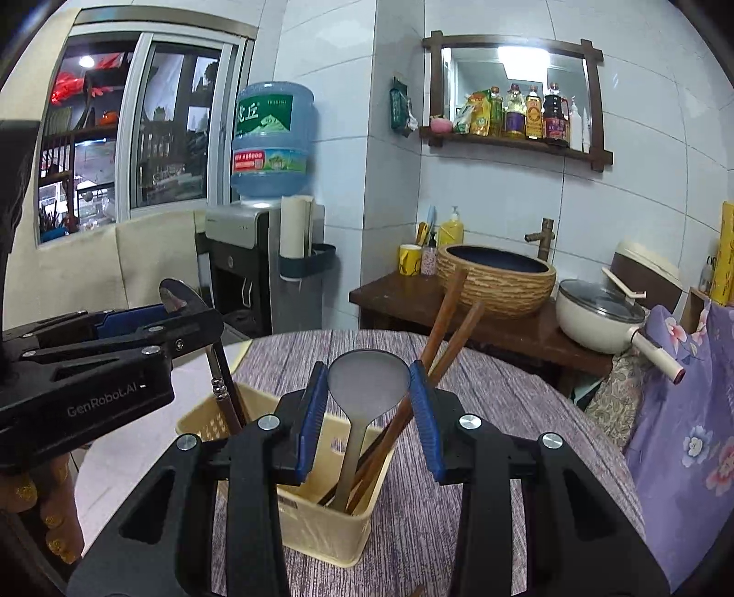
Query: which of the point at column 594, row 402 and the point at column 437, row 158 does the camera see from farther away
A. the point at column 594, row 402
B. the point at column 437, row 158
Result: B. the point at column 437, row 158
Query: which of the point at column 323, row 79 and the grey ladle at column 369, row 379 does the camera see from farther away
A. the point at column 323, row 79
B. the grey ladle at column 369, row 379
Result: A. the point at column 323, row 79
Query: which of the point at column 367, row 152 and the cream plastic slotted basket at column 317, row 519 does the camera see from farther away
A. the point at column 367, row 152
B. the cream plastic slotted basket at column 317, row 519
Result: A. the point at column 367, row 152
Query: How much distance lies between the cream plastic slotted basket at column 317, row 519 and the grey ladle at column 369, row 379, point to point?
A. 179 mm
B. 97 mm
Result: B. 97 mm
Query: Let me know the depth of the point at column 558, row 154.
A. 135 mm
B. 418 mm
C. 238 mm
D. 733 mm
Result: D. 733 mm
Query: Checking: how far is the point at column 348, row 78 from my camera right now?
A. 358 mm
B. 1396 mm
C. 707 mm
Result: C. 707 mm
